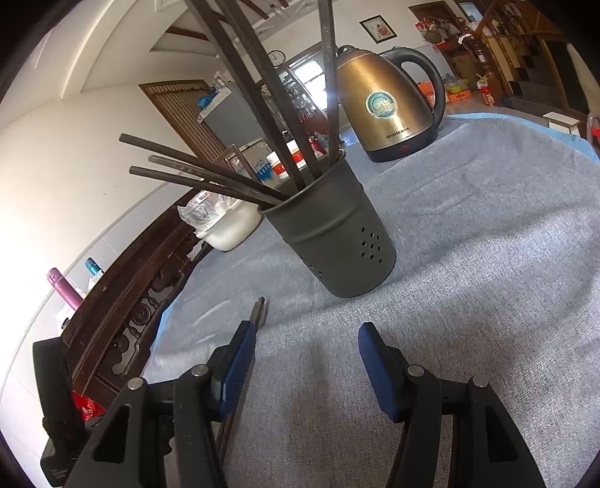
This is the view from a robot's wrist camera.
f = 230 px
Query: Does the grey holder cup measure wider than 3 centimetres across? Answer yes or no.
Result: Yes.
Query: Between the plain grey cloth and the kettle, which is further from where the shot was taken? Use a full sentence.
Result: From the camera's viewpoint, the farther of the kettle and the plain grey cloth is the kettle.
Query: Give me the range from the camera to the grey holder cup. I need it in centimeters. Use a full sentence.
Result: Measured from the camera, the grey holder cup is 14.9 centimetres away.
